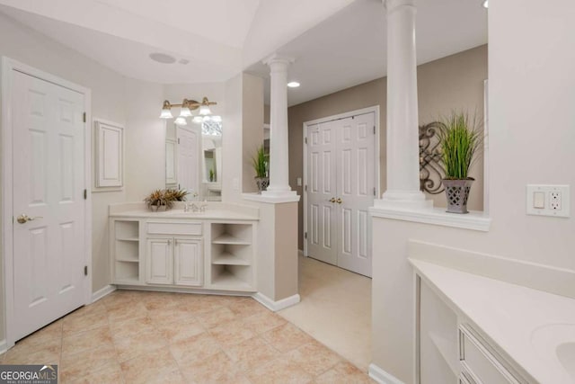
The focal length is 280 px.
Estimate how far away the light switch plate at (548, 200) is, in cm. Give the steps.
Endpoints: (526, 200), (569, 200)
Real size ≈ 16.8 cm
Size in the image = 569 - 526 = 43 px
Distance from the camera = focal length × real size / size in the image = 280 × 16.8 / 43 = 109.4 cm
